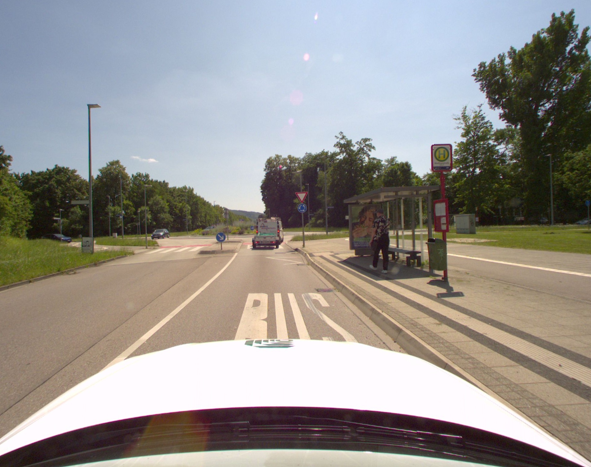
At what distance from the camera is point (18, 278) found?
890 cm

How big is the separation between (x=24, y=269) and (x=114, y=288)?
533 cm

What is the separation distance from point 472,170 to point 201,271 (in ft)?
196

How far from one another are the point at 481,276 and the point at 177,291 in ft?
23.4

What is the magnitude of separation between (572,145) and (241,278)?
62.8 m

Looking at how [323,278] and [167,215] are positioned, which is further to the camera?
[167,215]

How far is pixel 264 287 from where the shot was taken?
24.7ft

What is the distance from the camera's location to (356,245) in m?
12.7

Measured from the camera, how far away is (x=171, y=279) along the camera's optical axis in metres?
8.54

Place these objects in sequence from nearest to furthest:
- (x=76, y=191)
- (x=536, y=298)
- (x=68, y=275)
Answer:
(x=536, y=298), (x=68, y=275), (x=76, y=191)

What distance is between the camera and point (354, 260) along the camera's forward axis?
1141 centimetres

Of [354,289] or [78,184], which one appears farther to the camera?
[78,184]

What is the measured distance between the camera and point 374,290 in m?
6.43

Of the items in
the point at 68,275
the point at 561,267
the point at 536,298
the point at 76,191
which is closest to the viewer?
the point at 536,298

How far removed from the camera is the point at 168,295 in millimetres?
6468

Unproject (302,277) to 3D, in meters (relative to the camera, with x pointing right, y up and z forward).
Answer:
(0.16, -1.33, 9.25)

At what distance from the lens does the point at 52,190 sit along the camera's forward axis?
5989 centimetres

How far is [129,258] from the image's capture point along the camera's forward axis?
55.0 ft

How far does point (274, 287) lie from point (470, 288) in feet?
13.7

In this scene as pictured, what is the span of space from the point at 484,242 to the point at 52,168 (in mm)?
82292

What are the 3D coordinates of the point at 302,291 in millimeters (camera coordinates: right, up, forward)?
(123, -1364, 7146)

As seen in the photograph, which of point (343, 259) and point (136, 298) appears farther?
point (343, 259)

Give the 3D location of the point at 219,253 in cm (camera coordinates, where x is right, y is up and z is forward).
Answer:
(-447, -115, 1679)
